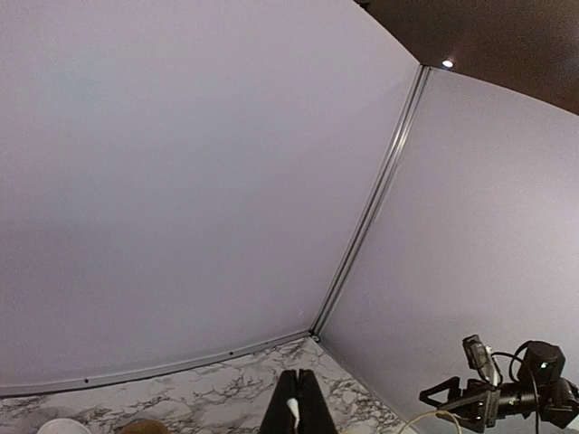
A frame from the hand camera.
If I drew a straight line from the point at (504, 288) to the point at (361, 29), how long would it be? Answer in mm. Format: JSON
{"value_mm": 716}
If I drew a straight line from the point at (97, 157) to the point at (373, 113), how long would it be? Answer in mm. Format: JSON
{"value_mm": 657}
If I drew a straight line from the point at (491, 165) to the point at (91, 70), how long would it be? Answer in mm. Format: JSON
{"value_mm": 864}
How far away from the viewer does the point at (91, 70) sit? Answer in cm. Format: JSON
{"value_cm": 33.7}
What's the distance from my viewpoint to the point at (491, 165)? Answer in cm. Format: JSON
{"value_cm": 66.2}
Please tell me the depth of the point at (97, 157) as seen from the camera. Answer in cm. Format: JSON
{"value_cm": 40.2}
